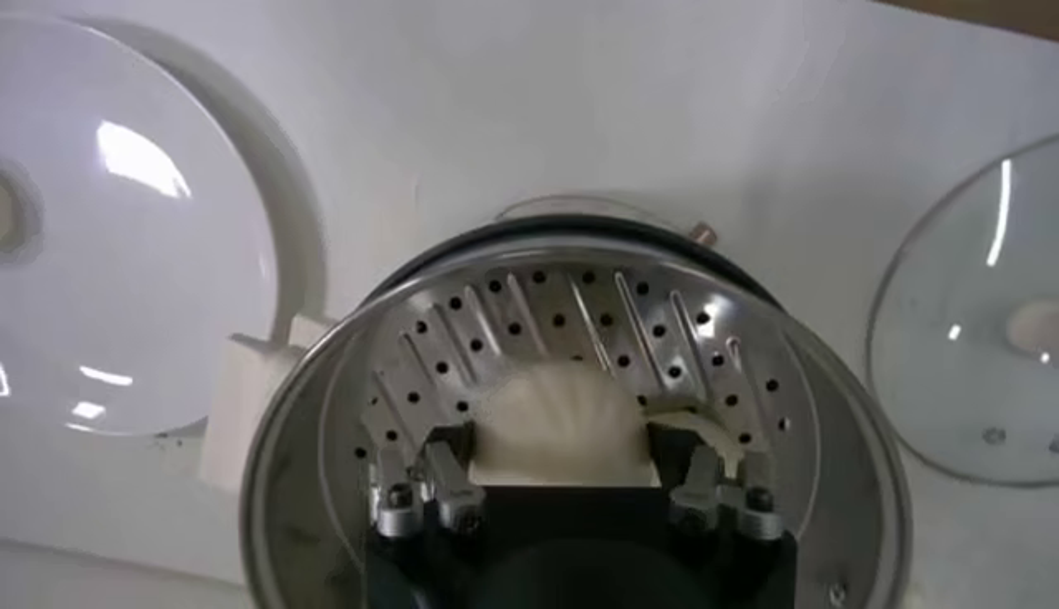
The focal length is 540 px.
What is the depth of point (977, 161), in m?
0.387
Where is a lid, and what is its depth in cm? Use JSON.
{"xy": [975, 333], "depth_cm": 41.5}
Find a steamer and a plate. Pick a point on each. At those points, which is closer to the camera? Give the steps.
Steamer: at (546, 325), depth ≈ 28.5 cm
Plate: at (115, 249), depth ≈ 42.8 cm
Depths: 28.5 < 42.8
Closer: steamer
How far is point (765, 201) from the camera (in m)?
0.401
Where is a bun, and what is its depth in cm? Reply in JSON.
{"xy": [555, 427], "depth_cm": 22.8}
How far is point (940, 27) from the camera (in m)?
0.363
